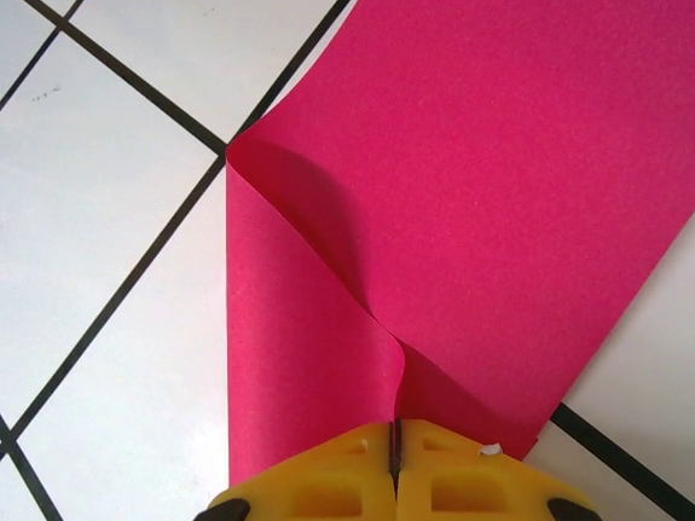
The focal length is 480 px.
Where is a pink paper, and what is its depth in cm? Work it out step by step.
Position in the image: (496, 151)
Endpoints: (229, 230), (678, 230)
Size in pixels = 678 - 229 = 449 px
Actual size: about 9.8 cm
Depth = focal length * actual size / size in pixels = 480 * 9.8 / 449 = 10.5 cm
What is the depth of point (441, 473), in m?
0.07
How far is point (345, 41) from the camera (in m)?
0.12
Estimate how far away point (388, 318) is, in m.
0.10
